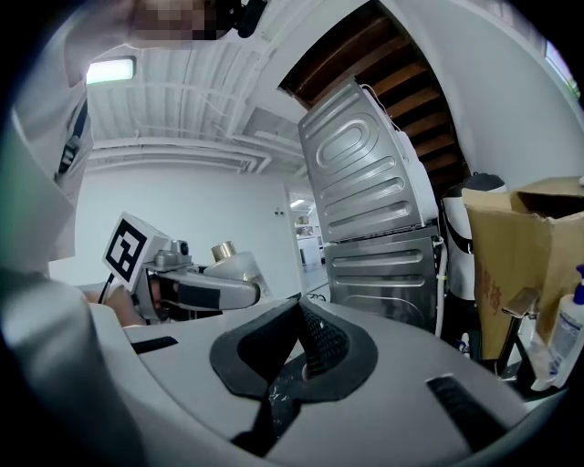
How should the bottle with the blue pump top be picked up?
Grip its body and avoid pressing the pump.
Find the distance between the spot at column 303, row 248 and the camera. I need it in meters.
4.51 m.
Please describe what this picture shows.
A wide-angle view past a dark gripper shows a white-walled room with stacked metal-backed appliances, a cardboard box, a pump bottle and a cube bearing a black-and-white marker.
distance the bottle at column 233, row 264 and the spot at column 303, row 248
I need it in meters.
4.41 m.
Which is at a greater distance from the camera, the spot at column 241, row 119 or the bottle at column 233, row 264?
The spot at column 241, row 119.
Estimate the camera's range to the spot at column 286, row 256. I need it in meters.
2.23 m.
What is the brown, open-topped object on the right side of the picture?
A cardboard box.
